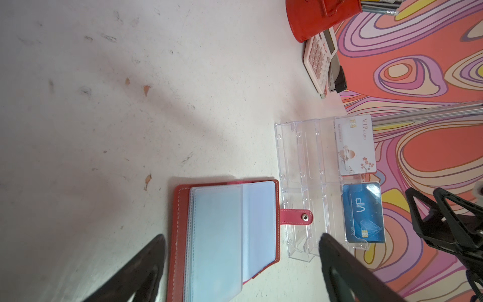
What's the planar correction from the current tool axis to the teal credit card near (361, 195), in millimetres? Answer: Right 198 mm; down 102 mm
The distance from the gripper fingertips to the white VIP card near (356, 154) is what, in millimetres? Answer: 268 mm
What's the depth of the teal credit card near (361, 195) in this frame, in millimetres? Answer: 278 mm
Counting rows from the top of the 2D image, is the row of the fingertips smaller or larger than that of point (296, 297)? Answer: Smaller
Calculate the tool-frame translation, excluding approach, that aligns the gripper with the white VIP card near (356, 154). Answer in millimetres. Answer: Right 191 mm; down 47 mm
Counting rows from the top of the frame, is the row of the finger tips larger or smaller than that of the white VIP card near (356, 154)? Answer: Larger
